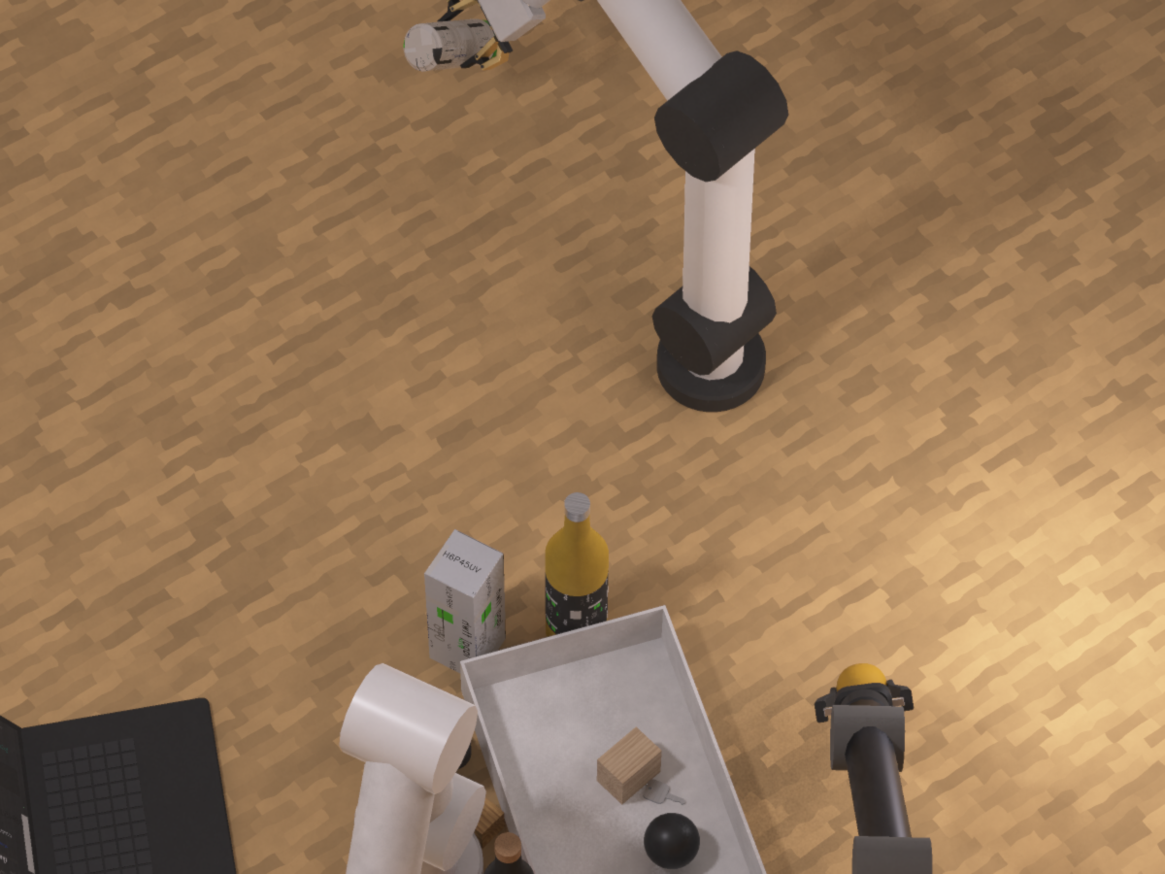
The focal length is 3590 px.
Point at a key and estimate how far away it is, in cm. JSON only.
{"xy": [659, 792], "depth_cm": 430.2}
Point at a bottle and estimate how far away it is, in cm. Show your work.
Location: (576, 571)
Edges: (545, 564), (608, 564)
Apparent size = 608 - 545 = 63 px
Real size ≈ 7.5 cm
Depth = focal length · real size / apparent size = 3590 · 7.5 / 63 = 427.4 cm
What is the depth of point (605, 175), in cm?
479.9
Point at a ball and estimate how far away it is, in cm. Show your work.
Location: (672, 841)
Edges: (644, 840), (699, 840)
Apparent size = 699 - 644 = 55 px
Real size ≈ 6.5 cm
Depth = focal length · real size / apparent size = 3590 · 6.5 / 55 = 424.3 cm
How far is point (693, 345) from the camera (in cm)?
449.2
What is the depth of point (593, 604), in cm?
431.0
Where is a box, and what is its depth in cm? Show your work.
Location: (465, 601)
Edges: (426, 602), (504, 599)
Apparent size = √((504 - 426)² + (602 - 599)²) = 78 px
Real size ≈ 9.7 cm
Depth = focal length · real size / apparent size = 3590 · 9.7 / 78 = 446.4 cm
